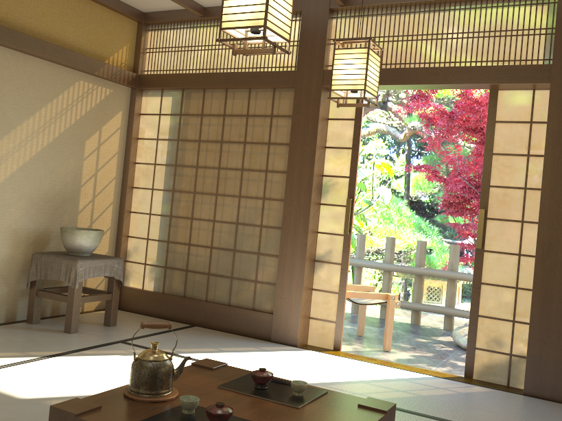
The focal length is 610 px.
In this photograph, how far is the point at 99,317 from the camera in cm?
557

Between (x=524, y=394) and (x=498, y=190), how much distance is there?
1.49 metres

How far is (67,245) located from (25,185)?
24.7 inches

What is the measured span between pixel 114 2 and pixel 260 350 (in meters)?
3.50

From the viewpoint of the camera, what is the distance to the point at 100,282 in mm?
6001

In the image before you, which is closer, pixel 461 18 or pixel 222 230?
pixel 461 18

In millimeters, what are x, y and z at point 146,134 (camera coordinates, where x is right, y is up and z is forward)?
(-1359, 767, 6137)

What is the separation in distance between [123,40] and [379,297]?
11.6ft

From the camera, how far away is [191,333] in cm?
528

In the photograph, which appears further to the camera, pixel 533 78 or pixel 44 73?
pixel 44 73

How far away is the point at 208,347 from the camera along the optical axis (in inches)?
190

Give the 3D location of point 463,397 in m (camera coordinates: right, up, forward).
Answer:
(1.23, -1.25, 4.11)

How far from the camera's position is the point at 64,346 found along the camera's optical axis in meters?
4.44

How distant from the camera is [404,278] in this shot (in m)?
11.0

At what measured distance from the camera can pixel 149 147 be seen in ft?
20.1

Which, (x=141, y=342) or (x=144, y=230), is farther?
(x=144, y=230)

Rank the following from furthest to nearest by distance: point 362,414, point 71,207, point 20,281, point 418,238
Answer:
point 418,238
point 71,207
point 20,281
point 362,414

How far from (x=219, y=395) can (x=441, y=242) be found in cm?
881

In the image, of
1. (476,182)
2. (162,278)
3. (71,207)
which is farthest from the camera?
(476,182)

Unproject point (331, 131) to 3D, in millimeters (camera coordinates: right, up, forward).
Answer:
(444, 695, 5315)

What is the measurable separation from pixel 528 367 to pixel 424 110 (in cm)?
471

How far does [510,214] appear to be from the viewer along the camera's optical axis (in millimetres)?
4604

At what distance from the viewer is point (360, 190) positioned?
1112cm
